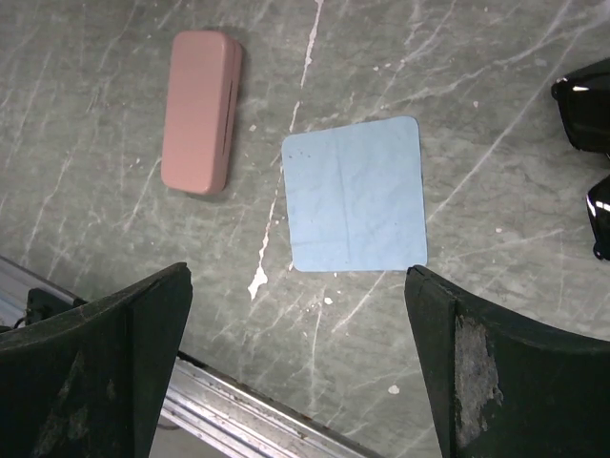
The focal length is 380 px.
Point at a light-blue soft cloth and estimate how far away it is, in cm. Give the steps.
Pixel: (355, 190)
Endpoints: (348, 126), (362, 270)
Size in the image = √((362 - 348)² + (270 - 126)²) = 145 px
Real size ≈ 13.9 cm
Depth = focal length × real size / size in the image = 380 × 13.9 / 145 = 36.4 cm
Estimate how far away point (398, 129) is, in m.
0.339
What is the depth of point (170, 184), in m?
0.404
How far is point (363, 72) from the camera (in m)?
0.346
